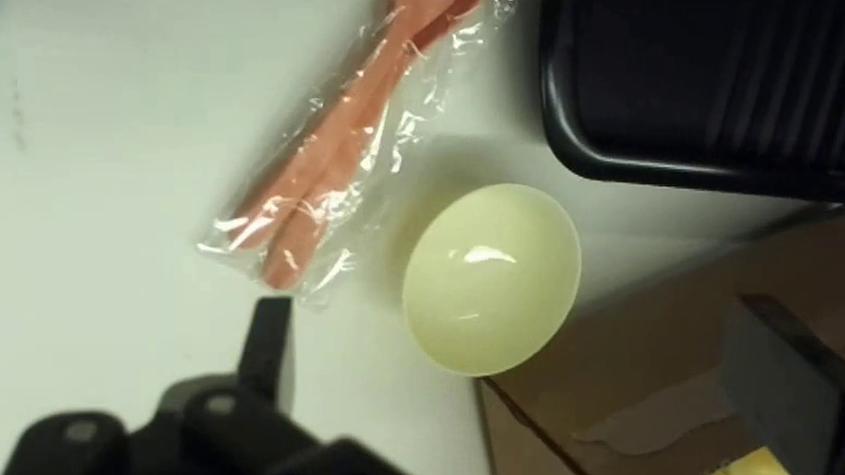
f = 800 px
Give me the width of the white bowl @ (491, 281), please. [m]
My estimate is 0.084 m.

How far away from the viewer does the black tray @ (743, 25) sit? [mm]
That's 374 mm.

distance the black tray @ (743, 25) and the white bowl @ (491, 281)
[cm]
About 16.9 cm apart.

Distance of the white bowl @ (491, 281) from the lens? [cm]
36.9 cm.

